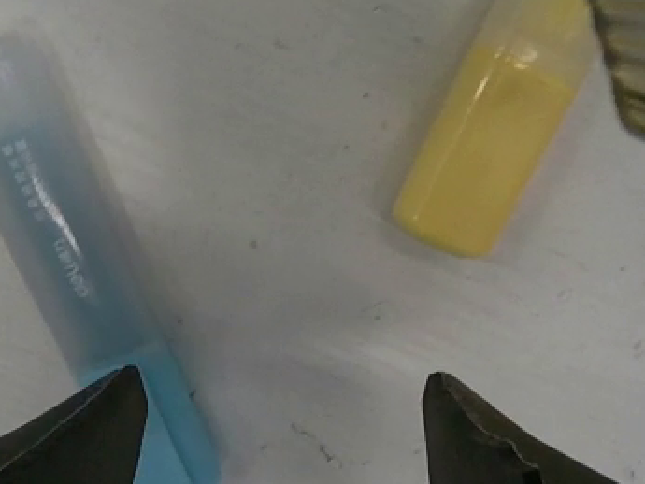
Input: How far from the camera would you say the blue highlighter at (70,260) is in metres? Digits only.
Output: 0.160
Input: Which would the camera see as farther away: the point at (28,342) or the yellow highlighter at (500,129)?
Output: point at (28,342)
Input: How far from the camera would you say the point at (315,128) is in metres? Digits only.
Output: 0.166
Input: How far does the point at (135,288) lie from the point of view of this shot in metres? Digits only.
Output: 0.171
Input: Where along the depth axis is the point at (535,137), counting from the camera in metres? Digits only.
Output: 0.152
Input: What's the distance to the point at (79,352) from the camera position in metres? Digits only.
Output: 0.168
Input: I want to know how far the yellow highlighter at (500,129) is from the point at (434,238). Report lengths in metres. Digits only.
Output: 0.026
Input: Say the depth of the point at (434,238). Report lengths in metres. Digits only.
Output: 0.157
